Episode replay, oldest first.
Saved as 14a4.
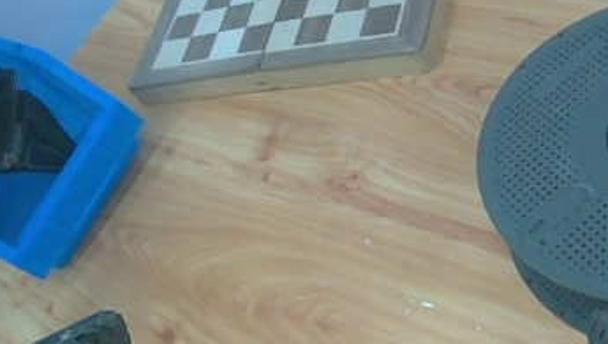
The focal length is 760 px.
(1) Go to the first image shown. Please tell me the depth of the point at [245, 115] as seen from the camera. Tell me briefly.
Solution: The point at [245, 115] is at a depth of 65 centimeters.
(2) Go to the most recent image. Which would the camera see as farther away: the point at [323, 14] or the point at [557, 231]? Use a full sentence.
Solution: When the point at [323, 14] and the point at [557, 231] are compared by camera distance, the farther is the point at [323, 14].
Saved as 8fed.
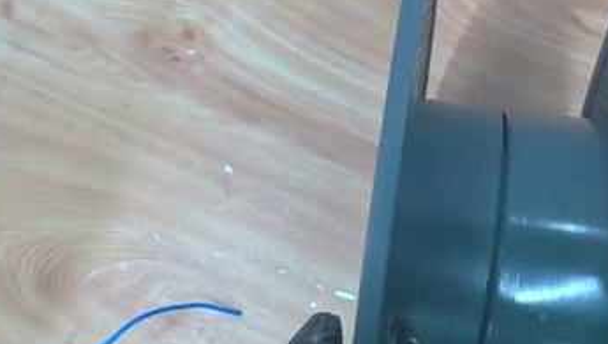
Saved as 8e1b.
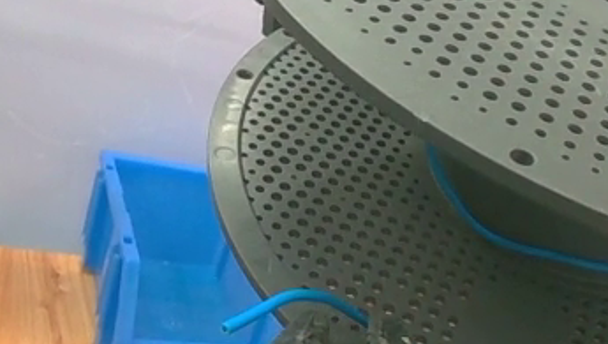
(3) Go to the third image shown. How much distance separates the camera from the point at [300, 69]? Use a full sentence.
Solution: The point at [300, 69] has a depth from the camera of 22 centimeters.
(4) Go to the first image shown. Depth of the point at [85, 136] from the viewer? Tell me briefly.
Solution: The depth at the point at [85, 136] is 62 centimeters.
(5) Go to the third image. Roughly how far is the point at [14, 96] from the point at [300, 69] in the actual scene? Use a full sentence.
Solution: A string stretched from the point at [14, 96] to the point at [300, 69] would measure 59 centimeters.
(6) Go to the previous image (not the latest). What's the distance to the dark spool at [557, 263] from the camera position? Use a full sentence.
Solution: From the lens, the dark spool at [557, 263] is about 16 centimeters away.
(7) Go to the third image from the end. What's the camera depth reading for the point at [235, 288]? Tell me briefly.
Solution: The depth at the point at [235, 288] is 55 centimeters.
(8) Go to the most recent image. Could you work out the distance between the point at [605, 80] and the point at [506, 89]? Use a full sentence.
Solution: The real-world distance between the point at [605, 80] and the point at [506, 89] is approximately 2 centimeters.
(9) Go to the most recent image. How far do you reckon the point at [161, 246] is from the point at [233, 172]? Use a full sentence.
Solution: The point at [161, 246] and the point at [233, 172] are 63 centimeters apart.
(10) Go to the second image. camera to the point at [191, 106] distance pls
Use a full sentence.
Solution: The photo places the point at [191, 106] at a depth of 32 centimeters.
